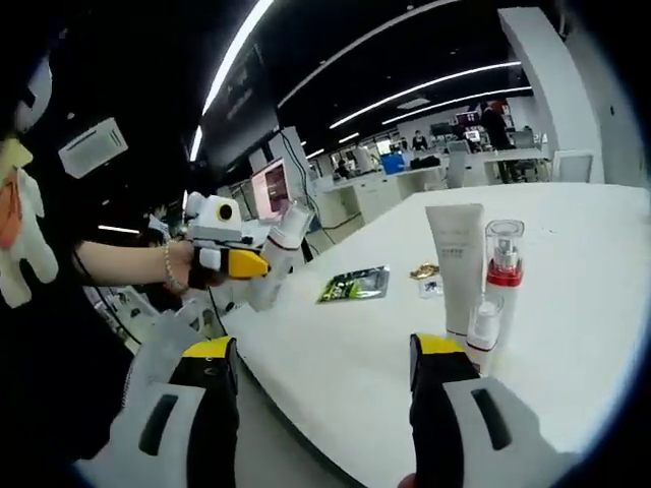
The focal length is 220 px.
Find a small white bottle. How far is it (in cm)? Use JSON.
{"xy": [281, 248], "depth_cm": 19.9}
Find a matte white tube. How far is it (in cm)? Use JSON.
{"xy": [455, 224], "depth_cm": 17.5}
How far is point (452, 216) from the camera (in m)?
0.17
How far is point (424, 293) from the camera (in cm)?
35.9
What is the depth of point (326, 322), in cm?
39.5
